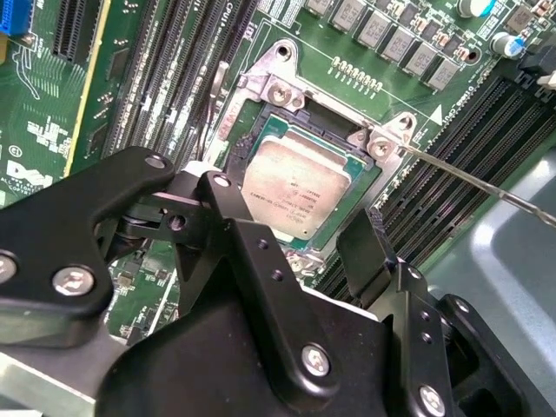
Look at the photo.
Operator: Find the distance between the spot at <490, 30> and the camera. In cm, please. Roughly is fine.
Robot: 12 centimeters.
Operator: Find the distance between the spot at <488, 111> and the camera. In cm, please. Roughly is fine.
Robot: 14 centimeters.
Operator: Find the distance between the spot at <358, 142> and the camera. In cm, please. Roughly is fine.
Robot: 14 centimeters.
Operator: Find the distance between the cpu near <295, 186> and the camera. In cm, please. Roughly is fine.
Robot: 14 centimeters.
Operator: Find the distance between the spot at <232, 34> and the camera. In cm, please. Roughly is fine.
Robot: 12 centimeters.
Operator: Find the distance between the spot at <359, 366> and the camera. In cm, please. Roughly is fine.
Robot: 8 centimeters.
